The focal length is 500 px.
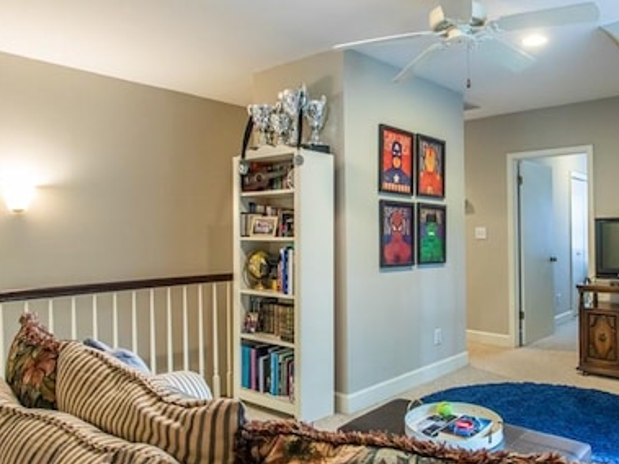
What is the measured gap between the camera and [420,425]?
2.00m

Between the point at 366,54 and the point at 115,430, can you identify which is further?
the point at 366,54

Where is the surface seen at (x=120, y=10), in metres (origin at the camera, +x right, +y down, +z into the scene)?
(-1.02, -1.23, 2.93)

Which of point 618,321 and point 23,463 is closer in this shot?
point 23,463

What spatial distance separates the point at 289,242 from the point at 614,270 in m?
2.73

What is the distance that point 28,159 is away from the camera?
3858mm

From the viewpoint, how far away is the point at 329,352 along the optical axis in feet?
11.1

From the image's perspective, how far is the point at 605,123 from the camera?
169 inches

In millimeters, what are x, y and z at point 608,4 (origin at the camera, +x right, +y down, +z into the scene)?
(1620, -1241, 2457)

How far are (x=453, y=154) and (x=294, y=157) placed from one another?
1.65 m

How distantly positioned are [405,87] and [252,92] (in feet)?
4.61

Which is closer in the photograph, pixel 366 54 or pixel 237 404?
pixel 237 404

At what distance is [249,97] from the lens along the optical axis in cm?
470

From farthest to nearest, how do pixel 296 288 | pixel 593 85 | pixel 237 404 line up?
pixel 593 85 > pixel 296 288 > pixel 237 404

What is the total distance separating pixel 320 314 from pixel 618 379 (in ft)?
8.11

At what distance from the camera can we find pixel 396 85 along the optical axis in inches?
146

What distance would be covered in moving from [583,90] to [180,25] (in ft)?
10.9

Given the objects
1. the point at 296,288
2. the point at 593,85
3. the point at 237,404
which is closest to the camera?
the point at 237,404

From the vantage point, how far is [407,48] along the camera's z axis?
328cm

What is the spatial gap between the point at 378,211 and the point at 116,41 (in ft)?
6.63

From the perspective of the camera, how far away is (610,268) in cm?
395

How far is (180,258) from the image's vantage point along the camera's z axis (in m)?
4.59

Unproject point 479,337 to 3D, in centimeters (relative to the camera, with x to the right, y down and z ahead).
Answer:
(185, 114, 532)
